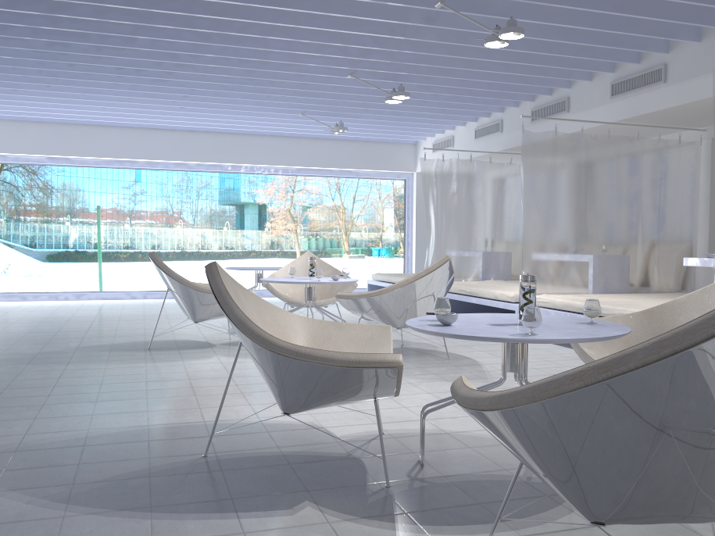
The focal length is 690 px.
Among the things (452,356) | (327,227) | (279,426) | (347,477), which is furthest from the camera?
(327,227)

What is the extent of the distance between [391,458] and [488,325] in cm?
65

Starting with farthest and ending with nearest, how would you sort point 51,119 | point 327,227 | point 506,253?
point 327,227
point 51,119
point 506,253

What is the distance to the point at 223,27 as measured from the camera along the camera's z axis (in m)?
5.38

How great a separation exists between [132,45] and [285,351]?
14.7ft

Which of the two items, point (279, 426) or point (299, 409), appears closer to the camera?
point (299, 409)

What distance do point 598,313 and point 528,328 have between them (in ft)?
1.11

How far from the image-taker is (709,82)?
5.36m

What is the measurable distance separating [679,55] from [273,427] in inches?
183

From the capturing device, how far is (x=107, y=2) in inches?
189

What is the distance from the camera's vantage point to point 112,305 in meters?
9.07

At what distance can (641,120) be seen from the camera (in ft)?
21.0

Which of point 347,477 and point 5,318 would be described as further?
point 5,318

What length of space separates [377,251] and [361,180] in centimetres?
136

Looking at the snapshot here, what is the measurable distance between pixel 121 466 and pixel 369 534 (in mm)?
1090

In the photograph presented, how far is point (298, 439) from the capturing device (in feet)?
9.63

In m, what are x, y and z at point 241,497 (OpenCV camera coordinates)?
(-0.38, 0.75, 2.27)

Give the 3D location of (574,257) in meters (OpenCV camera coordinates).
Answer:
(1.99, -0.10, 6.31)

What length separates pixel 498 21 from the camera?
530 cm

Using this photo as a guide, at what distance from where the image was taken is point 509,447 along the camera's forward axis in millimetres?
1583

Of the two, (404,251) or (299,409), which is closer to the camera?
(299,409)

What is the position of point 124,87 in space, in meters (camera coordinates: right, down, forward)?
(-2.49, -1.93, 7.50)

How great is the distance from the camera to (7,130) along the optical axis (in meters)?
9.42
